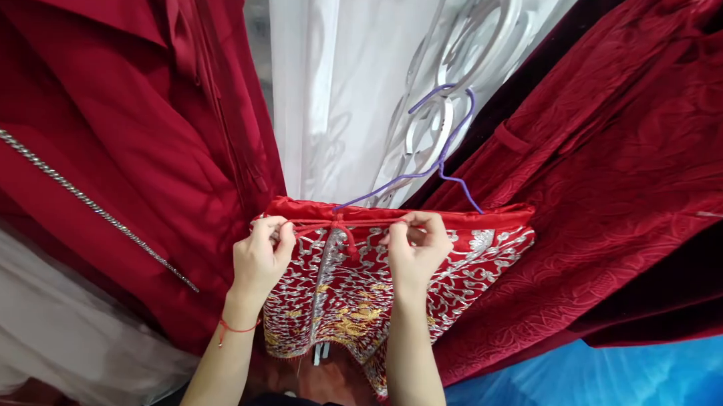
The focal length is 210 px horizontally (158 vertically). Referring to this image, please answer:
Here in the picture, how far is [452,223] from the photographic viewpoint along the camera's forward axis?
29.7 centimetres

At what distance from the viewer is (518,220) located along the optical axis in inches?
12.64

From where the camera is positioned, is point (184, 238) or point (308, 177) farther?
point (308, 177)

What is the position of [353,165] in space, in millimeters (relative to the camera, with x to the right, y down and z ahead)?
(-30, -156, 667)

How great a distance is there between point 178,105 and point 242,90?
0.099 meters

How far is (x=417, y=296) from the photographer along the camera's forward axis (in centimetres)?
24.0

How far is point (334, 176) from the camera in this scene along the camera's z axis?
0.687m

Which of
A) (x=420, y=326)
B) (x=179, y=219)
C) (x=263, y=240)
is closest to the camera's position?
(x=263, y=240)

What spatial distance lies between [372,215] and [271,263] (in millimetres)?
135

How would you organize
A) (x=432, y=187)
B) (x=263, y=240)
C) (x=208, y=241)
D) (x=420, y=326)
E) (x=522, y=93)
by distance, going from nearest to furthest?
1. (x=263, y=240)
2. (x=420, y=326)
3. (x=208, y=241)
4. (x=522, y=93)
5. (x=432, y=187)

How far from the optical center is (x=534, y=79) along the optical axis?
0.403 meters

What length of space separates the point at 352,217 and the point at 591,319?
40.5cm

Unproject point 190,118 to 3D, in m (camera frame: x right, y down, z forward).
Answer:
(-0.237, -0.157, 0.265)

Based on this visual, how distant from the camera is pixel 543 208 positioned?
1.156ft

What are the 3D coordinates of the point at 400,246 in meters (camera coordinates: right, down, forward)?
(0.041, 0.062, 0.234)

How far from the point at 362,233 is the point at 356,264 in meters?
0.078

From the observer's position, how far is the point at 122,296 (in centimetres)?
34.0

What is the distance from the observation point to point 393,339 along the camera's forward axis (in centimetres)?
26.5

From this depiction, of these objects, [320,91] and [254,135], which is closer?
[254,135]

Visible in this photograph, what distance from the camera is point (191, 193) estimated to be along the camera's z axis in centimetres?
27.7

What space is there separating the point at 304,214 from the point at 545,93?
434mm

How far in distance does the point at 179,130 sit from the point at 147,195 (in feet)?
0.417
